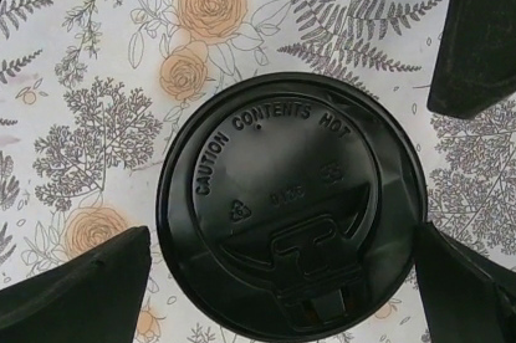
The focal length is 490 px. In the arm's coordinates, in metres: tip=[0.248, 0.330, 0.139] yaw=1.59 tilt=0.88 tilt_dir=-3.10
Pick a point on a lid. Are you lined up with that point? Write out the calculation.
Lid: pixel (292, 201)
Spot straight below the gripper: (281, 238)
Gap right in the image ≈ 0.003 m
Gap up in the image ≈ 0.012 m
Image right, in the arm's axes = (cos(yaw), sin(yaw)) = (cos(1.59), sin(1.59)) = (-0.019, 1.000)
Image up, in the arm's axes = (-sin(yaw), cos(yaw)) = (-1.000, -0.019)
Move = gap right · image right + gap up · image up = 0.003 · (-0.019, 1.000) + 0.012 · (-1.000, -0.019) = (-0.012, 0.003) m
Target = tip + move = (0.248, 0.330) + (-0.012, 0.003) = (0.236, 0.333) m
Distance to move = √((-0.012)² + 0.003²) = 0.012 m
Lined up (within 0.02 m)? 0.012 < 0.02, so yes
